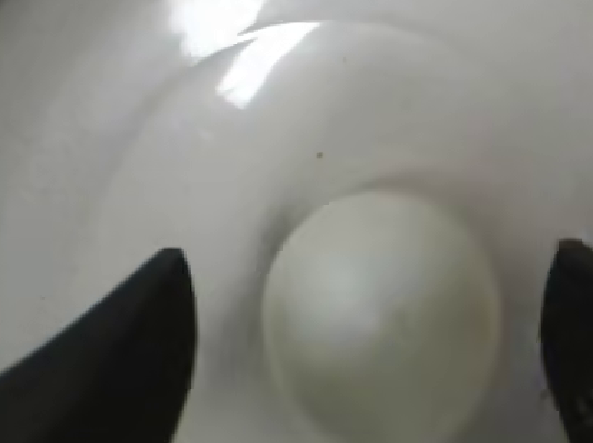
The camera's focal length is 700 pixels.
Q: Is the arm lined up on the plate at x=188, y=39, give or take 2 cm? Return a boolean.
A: false
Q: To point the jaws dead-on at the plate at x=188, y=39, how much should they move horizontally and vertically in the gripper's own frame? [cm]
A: 3.9 cm to the left, 3.2 cm up
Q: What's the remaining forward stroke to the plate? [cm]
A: 5.3 cm
